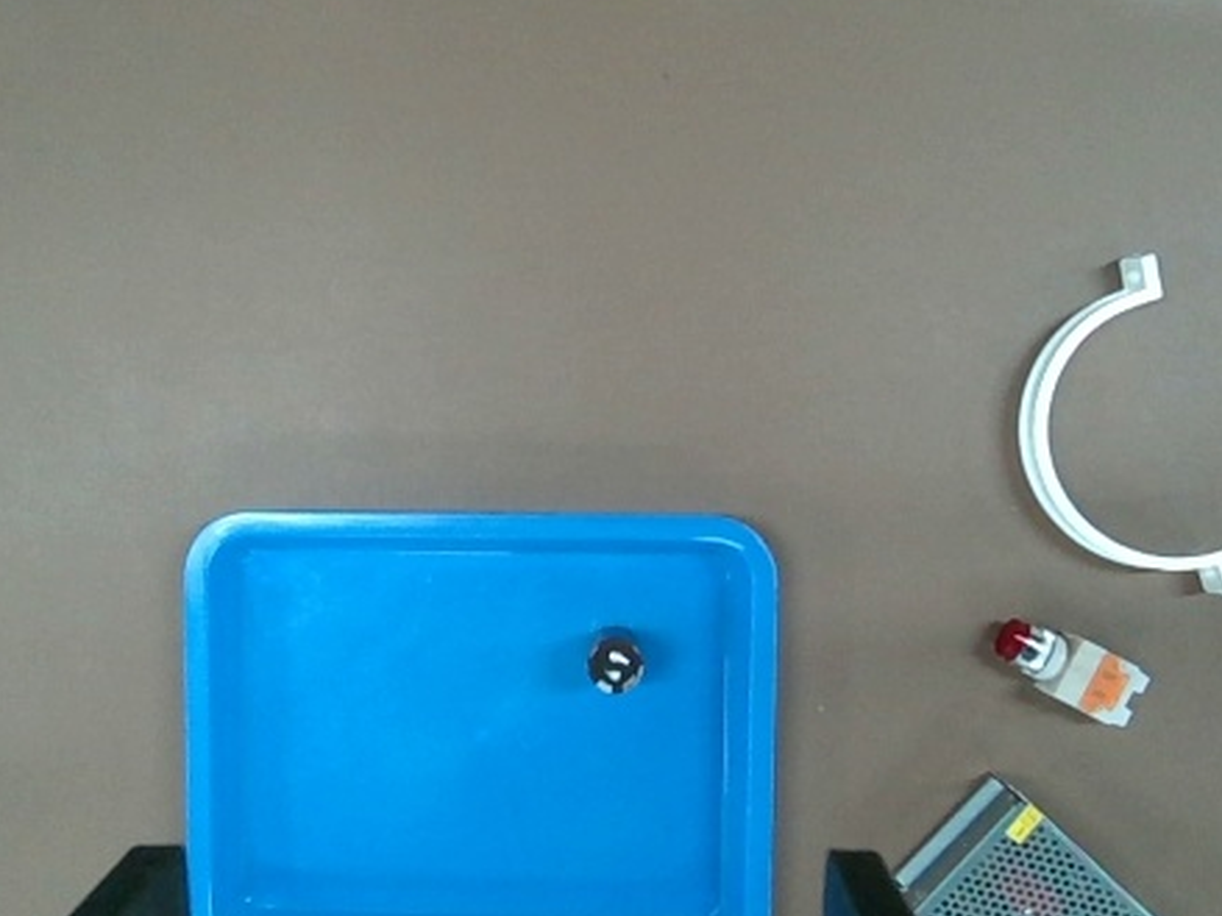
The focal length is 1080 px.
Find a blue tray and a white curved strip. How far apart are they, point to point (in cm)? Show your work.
Blue tray: pixel (427, 797), depth ≈ 63.4 cm
White curved strip: pixel (1142, 288), depth ≈ 61.0 cm
Difference in the image plane ≈ 50.5 cm
Depth difference = 63.4 - 61.0 = 2.4 cm
Distance = √(difference in the image plane² + depth difference²) = √(50.5² + 2.4²) = 50.6 cm
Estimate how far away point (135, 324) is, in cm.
63.0
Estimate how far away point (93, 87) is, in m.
0.627
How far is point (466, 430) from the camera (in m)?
0.629
